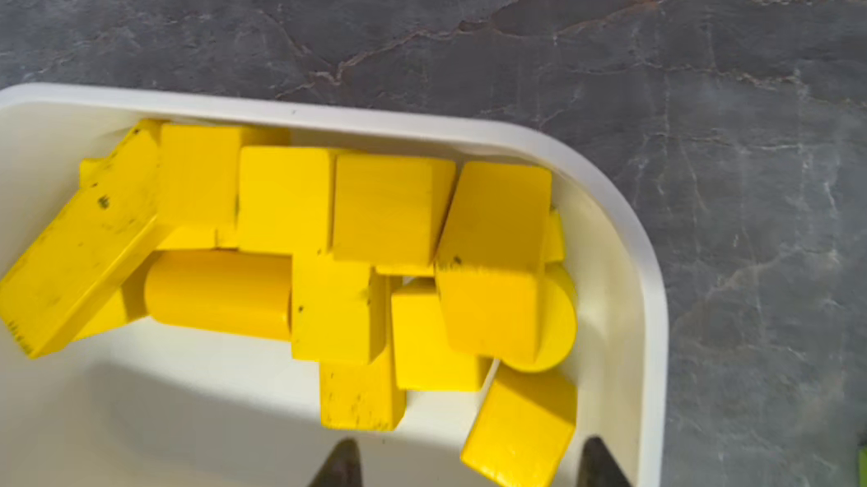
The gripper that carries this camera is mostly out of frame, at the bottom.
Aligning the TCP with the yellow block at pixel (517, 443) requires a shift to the right.
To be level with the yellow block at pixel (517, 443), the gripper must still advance 0.059 meters.
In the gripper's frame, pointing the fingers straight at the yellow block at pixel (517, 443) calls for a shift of 0.017 meters right and 0.067 meters down.
